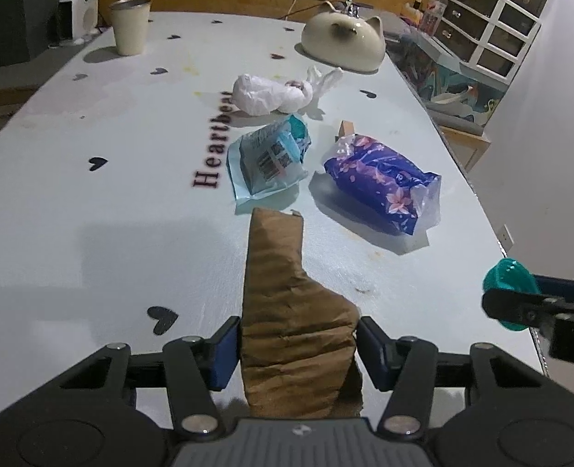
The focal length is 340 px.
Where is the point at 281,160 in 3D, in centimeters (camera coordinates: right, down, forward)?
(-0.6, -7.0, 32.4)

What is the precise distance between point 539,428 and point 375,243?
290mm

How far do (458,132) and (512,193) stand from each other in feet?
0.951

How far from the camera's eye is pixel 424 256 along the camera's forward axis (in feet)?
1.091

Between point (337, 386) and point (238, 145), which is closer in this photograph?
point (337, 386)

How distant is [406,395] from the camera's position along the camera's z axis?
6.8 centimetres

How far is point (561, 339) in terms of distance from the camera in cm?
10.6

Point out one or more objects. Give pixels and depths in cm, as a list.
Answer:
- crumpled brown paper bag [288,314]: 12.9 cm
- small white heater [78,16]: 98.4 cm

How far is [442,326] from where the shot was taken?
280 millimetres

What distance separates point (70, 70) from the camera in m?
0.492

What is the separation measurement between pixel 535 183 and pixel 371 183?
883 mm

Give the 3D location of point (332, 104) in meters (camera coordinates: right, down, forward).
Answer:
(0.070, -0.203, 0.508)

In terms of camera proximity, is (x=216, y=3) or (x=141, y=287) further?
(x=216, y=3)

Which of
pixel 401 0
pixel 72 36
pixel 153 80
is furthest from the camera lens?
pixel 401 0

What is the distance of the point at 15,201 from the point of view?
11.26 inches

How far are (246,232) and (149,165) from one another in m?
0.141

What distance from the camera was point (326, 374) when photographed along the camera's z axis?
0.118m

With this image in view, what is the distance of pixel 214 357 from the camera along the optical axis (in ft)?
0.327
